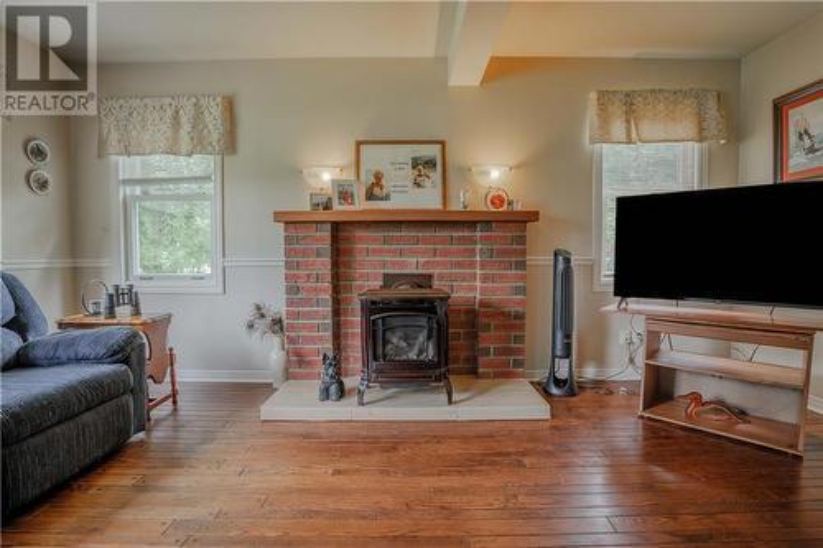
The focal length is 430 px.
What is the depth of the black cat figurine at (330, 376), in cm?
285.5
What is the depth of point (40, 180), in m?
3.25
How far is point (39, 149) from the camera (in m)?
3.25
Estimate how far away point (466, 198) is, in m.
3.37
